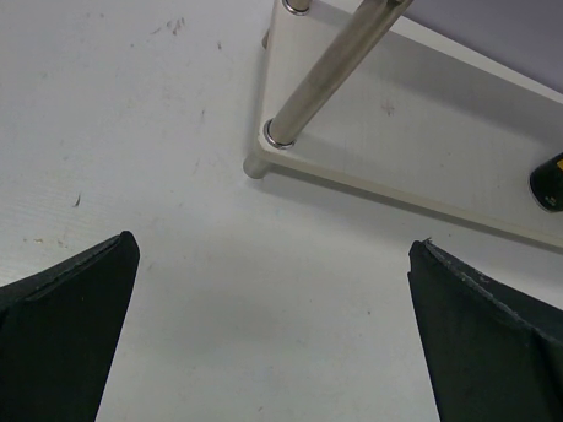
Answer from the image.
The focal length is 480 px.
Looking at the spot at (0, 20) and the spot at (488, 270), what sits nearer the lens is the spot at (0, 20).
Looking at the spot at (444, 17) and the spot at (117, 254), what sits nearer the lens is the spot at (117, 254).
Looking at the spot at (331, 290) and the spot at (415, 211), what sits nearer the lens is the spot at (331, 290).
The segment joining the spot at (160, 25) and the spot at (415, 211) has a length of 13.1 inches.
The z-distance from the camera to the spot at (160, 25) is 18.9 inches.
